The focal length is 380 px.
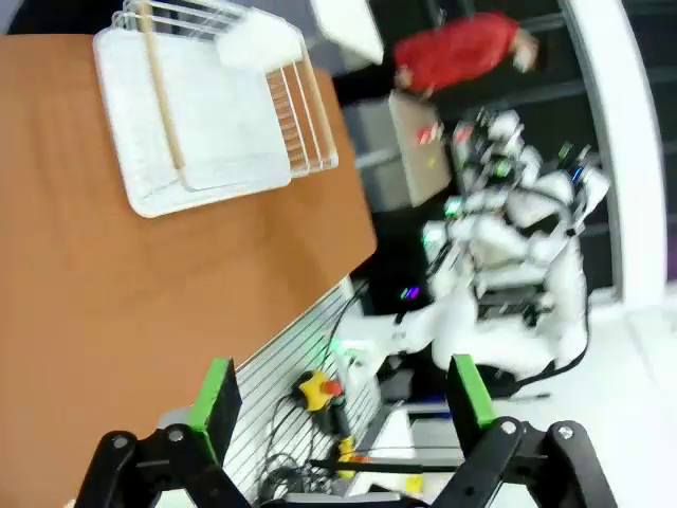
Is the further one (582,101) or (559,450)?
(582,101)

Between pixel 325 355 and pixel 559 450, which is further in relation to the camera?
pixel 325 355

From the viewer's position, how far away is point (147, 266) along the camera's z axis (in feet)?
1.638

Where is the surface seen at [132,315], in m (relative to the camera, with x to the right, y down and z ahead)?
(-0.278, 0.076, 0.465)

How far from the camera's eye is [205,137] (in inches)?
24.55

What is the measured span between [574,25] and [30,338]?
4.615 m

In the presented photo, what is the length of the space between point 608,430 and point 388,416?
200.1 cm

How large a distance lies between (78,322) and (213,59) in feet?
1.763

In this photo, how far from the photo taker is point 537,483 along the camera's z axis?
4.22 inches

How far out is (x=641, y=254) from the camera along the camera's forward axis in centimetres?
336.3

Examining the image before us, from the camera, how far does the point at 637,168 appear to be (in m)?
3.132

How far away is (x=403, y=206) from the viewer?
209.8 cm

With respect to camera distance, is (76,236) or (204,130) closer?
(76,236)

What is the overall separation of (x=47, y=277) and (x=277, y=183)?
50.9 centimetres

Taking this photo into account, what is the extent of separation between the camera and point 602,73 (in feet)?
9.738

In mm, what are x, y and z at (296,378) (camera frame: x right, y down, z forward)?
(-102, 293, 916)

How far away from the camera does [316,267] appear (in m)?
0.903
